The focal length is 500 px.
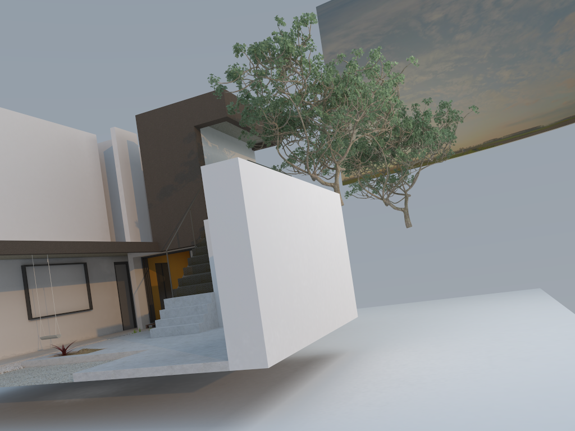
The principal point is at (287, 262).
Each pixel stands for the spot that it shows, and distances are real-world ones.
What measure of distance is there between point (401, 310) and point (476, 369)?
29.4 feet

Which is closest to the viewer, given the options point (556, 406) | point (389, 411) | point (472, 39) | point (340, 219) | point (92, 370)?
point (556, 406)

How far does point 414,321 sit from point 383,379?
591cm

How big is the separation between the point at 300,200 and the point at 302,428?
335cm

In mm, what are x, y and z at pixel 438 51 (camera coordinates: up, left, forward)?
(8991, -6462, 21170)

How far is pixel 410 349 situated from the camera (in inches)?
345

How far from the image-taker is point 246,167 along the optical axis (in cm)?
567

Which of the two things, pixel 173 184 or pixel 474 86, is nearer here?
pixel 173 184

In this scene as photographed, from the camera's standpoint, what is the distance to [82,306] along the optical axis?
1308 cm

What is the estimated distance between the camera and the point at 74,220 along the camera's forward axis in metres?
13.3

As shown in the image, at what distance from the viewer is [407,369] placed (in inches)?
285

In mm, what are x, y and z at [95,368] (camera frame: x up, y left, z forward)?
(-1425, 2581, 6653)

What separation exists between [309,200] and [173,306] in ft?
14.3

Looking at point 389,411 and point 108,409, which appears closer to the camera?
point 389,411

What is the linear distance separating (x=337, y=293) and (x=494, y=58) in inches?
631

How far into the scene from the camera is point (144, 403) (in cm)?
752

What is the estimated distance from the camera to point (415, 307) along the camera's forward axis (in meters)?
15.8

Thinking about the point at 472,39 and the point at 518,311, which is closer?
the point at 518,311

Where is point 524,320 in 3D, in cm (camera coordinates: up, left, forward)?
(-118, -485, 1013)

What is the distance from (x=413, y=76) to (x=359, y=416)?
65.3 ft

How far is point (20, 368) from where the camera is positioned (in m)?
8.92

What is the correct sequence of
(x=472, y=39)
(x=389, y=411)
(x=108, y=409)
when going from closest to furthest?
1. (x=389, y=411)
2. (x=108, y=409)
3. (x=472, y=39)

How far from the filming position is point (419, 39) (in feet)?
71.1
